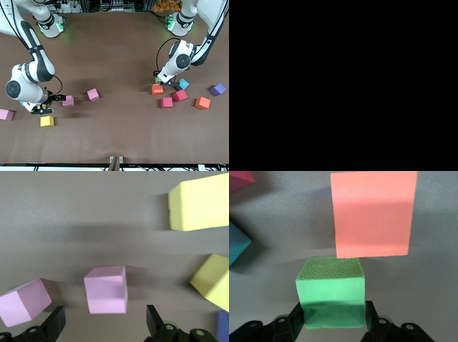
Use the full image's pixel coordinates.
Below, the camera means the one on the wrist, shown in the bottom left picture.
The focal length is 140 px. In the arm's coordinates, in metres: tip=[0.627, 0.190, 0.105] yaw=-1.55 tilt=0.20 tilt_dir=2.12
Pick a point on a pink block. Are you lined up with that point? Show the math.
Pink block: at (106, 289)
Where the gripper would land: (112, 290)
Gap right in the picture ≈ -0.010 m
Gap up in the picture ≈ 0.001 m
Picture right, in the arm's axes = (cos(yaw), sin(yaw)) = (cos(-1.55), sin(-1.55)) = (0.021, -1.000)
Picture up, in the arm's axes = (-sin(yaw), cos(yaw)) = (1.000, 0.021)
Move = gap right × picture right + gap up × picture up = -0.010 × (0.021, -1.000) + 0.001 × (1.000, 0.021) = (0.001, 0.010) m
New position = tip + move = (0.627, 0.190) + (0.001, 0.010) = (0.628, 0.200) m
Distance to move = √(0.001² + 0.010²) = 0.010 m
Lined up (within 0.02 m)? 0.010 < 0.02, so yes
